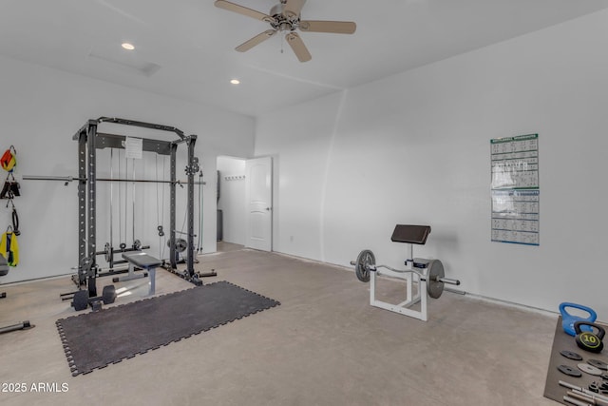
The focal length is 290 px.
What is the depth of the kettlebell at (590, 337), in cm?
229.9
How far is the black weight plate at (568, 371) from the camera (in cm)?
202.9
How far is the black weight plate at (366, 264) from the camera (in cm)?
335.0
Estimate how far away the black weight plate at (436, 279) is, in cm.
289.7
